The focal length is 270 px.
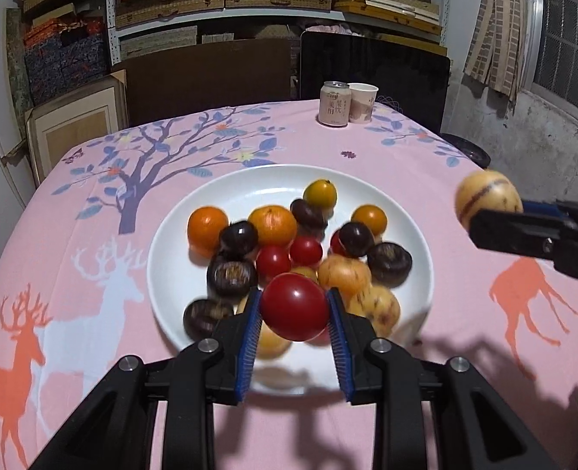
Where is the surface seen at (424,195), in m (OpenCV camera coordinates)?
(0.198, -0.057, 0.351)

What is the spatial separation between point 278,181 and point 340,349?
26.0 cm

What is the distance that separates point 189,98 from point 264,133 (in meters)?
0.896

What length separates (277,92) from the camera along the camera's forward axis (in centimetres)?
121.3

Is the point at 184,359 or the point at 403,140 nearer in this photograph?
the point at 184,359

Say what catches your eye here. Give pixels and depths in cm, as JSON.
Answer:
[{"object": "pink deer-print tablecloth", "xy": [82, 292], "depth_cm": 20.8}, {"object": "red tomato", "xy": [295, 307], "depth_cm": 10.4}, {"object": "white plate", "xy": [176, 237], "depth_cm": 24.5}, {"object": "drink can", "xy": [334, 103], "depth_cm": 48.4}, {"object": "paper cup", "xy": [362, 102], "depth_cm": 50.4}]

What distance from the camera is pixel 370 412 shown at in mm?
156

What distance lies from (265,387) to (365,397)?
95mm

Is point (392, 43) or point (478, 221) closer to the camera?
point (478, 221)

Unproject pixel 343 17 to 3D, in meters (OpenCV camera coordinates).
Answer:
(0.284, -1.148, 1.034)

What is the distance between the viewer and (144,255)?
25.3cm

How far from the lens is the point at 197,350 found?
0.076 meters

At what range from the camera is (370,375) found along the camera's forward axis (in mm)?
69

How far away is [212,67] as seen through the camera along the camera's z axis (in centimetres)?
105.1

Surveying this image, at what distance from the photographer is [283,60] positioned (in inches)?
44.01

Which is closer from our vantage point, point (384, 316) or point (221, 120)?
point (384, 316)

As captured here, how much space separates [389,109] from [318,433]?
704 mm

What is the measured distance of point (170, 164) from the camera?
1.287 ft
